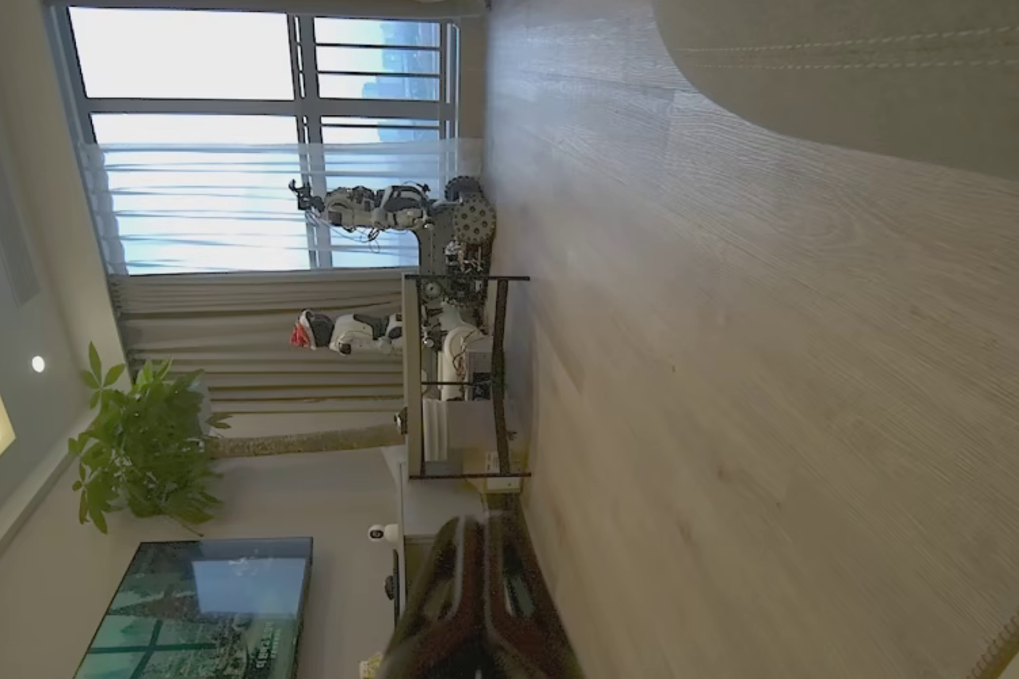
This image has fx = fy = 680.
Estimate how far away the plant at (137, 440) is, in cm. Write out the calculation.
Real span: about 74.2 cm
Edges: (72, 436), (209, 445)
Span in pixels = sqrt((209 - 72)^2 + (445 - 436)^2) = 137 px
Depth = focal length * real span / span in pixels = 680 * 74.2 / 137 = 368.3 cm
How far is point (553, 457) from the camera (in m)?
2.208
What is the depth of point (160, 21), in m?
3.451
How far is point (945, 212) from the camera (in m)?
0.584
